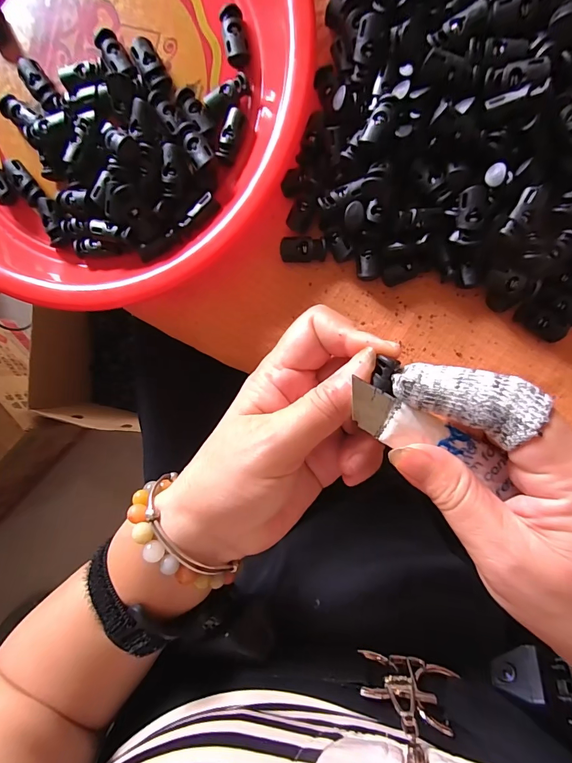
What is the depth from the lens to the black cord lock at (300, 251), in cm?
22.7
